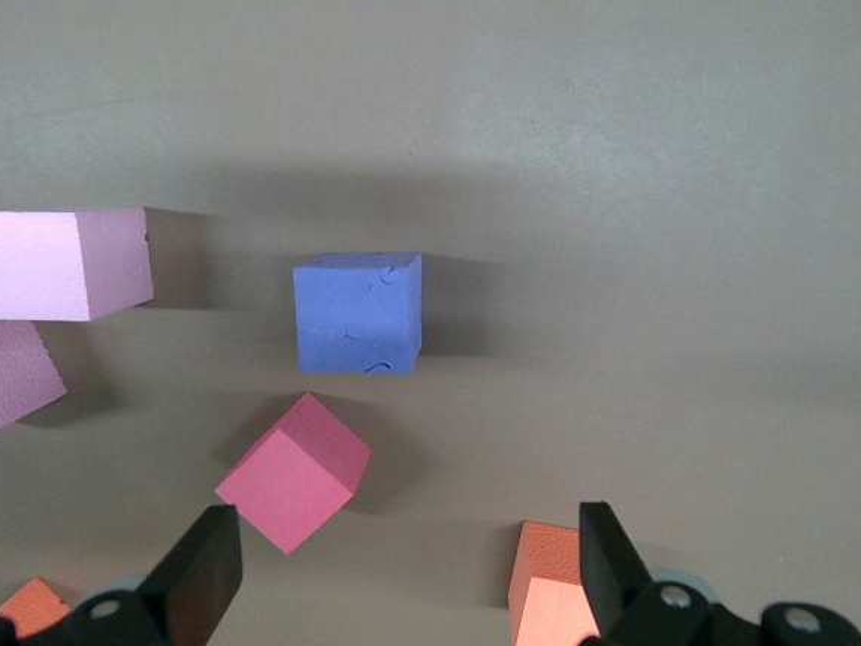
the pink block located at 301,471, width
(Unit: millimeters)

Roughly 78 mm.

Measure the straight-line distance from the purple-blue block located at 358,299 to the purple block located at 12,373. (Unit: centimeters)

Close to 23.3 cm.

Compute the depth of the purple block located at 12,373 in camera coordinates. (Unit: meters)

Roughly 0.356 m.

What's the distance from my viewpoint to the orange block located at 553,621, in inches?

The camera is 13.6 in from the orange block located at 553,621.

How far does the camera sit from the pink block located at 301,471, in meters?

That's 0.332 m.

